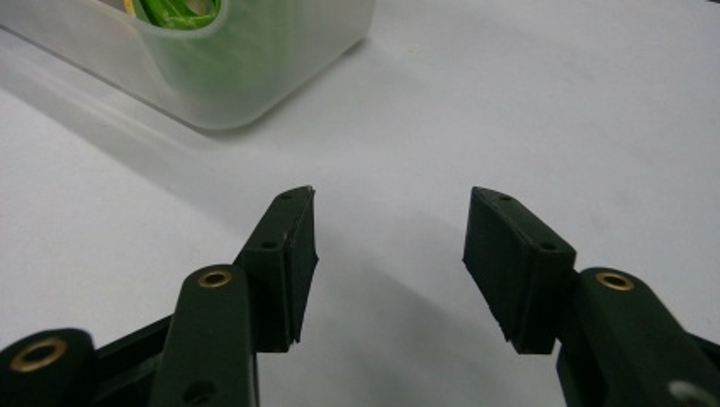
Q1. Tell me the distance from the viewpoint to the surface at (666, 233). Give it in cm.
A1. Approx. 14.4 cm.

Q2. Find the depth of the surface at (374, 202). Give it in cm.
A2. Approx. 14.5 cm.

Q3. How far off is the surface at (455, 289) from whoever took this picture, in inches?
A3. Approx. 4.9 in.

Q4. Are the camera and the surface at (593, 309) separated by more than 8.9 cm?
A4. No.

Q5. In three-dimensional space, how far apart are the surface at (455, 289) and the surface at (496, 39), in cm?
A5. Approx. 18.0 cm.

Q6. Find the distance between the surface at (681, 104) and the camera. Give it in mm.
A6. Approx. 199 mm.

